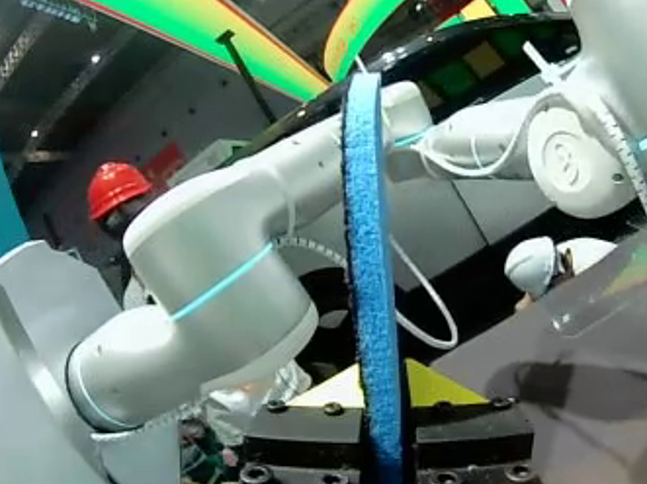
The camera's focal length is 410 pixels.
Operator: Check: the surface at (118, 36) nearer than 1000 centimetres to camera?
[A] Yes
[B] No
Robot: [A]
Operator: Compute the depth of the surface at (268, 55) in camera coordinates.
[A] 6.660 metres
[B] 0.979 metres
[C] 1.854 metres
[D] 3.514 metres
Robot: [A]
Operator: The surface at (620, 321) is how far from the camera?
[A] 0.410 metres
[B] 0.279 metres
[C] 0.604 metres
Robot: [C]
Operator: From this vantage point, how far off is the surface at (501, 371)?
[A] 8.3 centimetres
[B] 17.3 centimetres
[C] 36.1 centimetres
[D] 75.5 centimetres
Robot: [D]
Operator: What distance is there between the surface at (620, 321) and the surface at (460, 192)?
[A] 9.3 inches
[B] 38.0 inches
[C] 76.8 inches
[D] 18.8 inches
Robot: [C]
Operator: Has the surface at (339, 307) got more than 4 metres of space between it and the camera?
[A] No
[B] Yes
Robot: [A]
